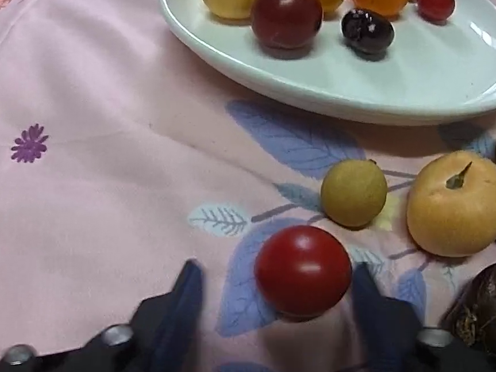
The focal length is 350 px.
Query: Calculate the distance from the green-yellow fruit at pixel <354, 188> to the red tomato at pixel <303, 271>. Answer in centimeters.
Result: 3.9 cm.
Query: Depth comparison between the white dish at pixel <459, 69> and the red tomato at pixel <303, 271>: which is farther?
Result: The white dish.
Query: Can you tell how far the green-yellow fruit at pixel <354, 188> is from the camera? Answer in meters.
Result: 0.126 m.
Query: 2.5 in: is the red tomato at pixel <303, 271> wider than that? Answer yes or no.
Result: No.
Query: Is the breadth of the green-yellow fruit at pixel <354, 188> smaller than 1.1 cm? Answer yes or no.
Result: No.
